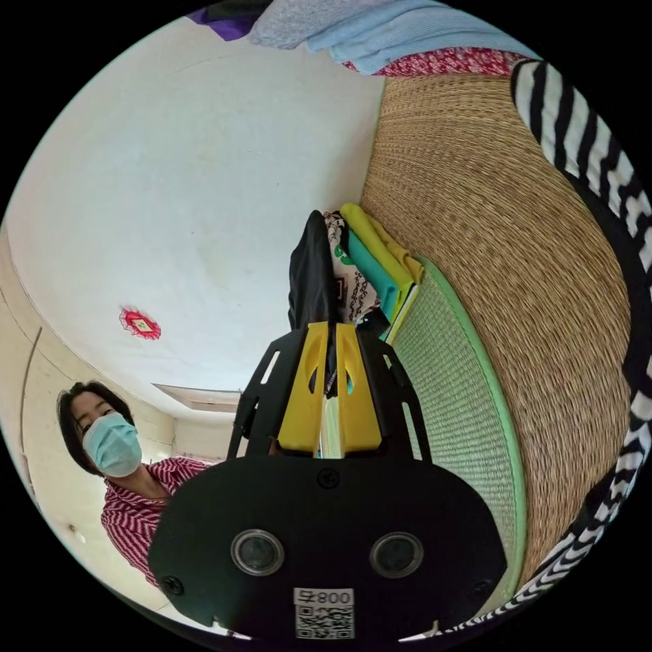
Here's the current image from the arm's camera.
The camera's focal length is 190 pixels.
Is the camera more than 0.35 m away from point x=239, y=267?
Yep
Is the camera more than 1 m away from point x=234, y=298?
Nope
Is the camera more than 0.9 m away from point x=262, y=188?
Nope
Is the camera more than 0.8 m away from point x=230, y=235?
Nope
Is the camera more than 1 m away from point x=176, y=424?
Yep
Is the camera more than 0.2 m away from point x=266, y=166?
Yep
